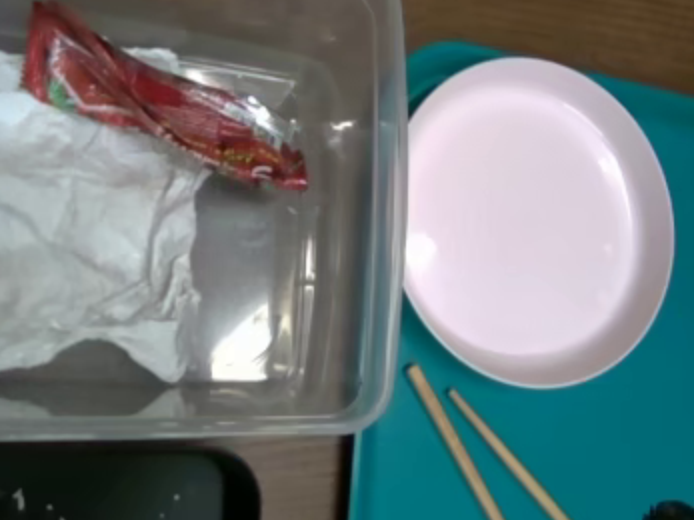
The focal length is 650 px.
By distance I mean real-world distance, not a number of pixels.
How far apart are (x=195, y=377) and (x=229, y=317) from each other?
3.4 centimetres

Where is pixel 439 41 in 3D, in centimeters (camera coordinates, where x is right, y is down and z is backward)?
(5.4, -12.8, -39.0)

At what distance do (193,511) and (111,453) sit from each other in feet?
0.159

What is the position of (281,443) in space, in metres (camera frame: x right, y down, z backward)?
(-0.034, 0.094, -0.328)

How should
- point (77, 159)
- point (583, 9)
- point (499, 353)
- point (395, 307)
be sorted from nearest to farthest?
point (395, 307)
point (77, 159)
point (499, 353)
point (583, 9)

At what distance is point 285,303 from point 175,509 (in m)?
0.115

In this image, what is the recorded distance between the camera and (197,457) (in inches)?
12.28

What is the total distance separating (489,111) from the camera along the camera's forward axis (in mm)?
388

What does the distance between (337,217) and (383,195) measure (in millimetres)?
96

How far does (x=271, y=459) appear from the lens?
32.6cm

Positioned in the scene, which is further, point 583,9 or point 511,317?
point 583,9

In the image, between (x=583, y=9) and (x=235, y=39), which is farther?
(x=583, y=9)

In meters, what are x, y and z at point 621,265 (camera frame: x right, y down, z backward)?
(0.168, 0.004, -0.401)

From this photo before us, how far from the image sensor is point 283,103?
13.66 inches

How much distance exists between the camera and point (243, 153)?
301 millimetres

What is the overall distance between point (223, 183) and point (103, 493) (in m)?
0.161

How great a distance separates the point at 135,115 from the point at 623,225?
0.291 metres

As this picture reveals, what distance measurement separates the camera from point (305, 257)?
0.343 meters

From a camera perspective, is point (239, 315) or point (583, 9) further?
point (583, 9)

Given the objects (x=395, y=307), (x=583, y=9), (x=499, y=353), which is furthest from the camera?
(x=583, y=9)

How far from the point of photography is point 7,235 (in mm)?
271

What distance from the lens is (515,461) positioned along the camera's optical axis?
0.367 metres

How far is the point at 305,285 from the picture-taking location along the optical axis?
34.1cm
